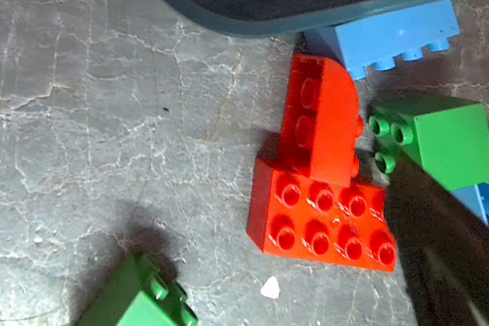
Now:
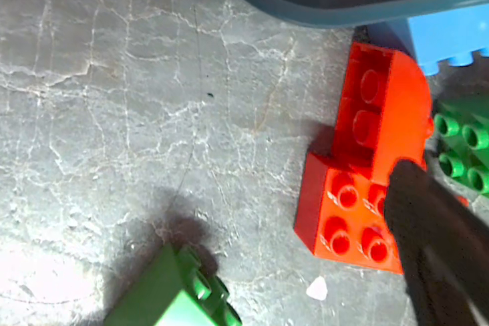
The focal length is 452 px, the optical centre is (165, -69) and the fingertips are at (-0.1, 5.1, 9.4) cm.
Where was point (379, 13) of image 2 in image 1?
[307, 21]
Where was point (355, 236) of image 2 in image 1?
[300, 232]
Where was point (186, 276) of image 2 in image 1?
[144, 279]
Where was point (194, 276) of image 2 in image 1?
[152, 279]
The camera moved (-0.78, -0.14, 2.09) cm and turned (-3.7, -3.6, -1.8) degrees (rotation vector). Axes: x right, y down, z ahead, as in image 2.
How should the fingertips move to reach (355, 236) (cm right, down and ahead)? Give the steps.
Match in image 1: (300, 232)
Lens distortion: small
Without the rotation = (300, 232) rotated by (3.7, 3.6, 1.8) degrees = (316, 201)
Shift in x = 316 - 355 = -39 px
Pixels from centre = 316 - 165 = 151 px
Depth = (focal length · move right - pixels from centre · move ahead) / shift = (452 · (-0.78) - 151 · 2.09) / (-39) = (-352.56 - 315.59) / (-39) = -668.15 / (-39) = 17.1 cm
Right of the camera ≈ 7.3 cm
Down from the camera ≈ 10.8 cm
Offset = (right, down, depth) - fingertips = (7.3, 10.8, 17.1) - (-0.1, 5.1, 9.4) = (7.4, 5.7, 7.7) cm
Between the fingers? no
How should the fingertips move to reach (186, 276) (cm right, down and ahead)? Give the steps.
Match in image 1: (144, 279)
Lens distortion: small
Without the rotation = (144, 279) rotated by (3.7, 3.6, 1.8) degrees = (163, 234)
Shift in y = 234 - 276 = -42 px
Pixels from centre = 234 - (-69) = 303 px
Depth = (focal length · move down - pixels from centre · move ahead) / shift = (452 · (-0.14) - 303 · 2.09) / (-42) = (-63.28 - 633.27) / (-42) = -696.55 / (-42) = 16.6 cm
Right of the camera ≈ 0.8 cm
Down from the camera ≈ 11.9 cm
Offset = (right, down, depth) - fingertips = (0.8, 11.9, 16.6) - (-0.1, 5.1, 9.4) = (0.9, 6.8, 7.2) cm
Between the fingers? no
